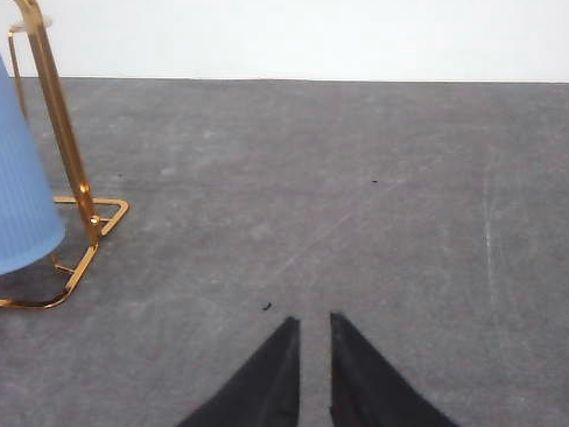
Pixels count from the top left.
the spot at pixel (245, 258) camera distance - 36.2 cm
the spot at pixel (181, 268) depth estimate - 35.4 cm
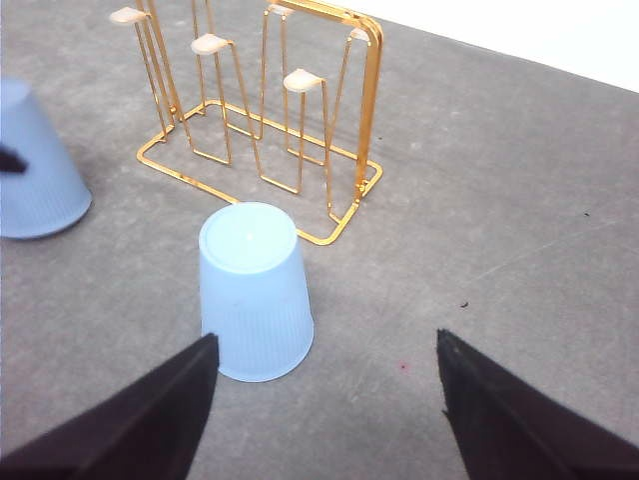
the spot at pixel (12, 355) camera distance - 31.8 cm
the spot at pixel (195, 178) depth estimate - 44.8 cm
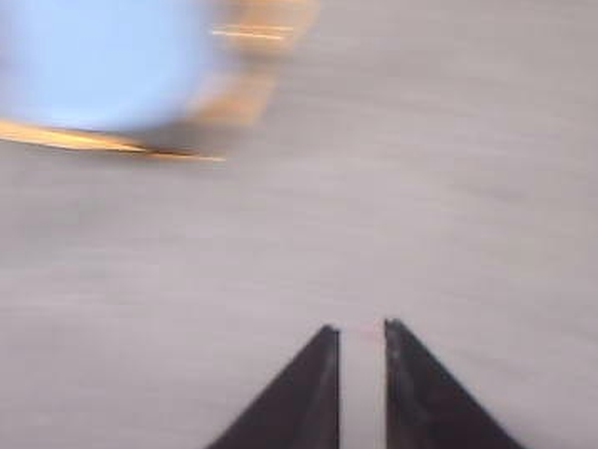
the spot at pixel (260, 330) camera distance - 26.7 cm
the spot at pixel (429, 196) depth estimate - 29.8 cm
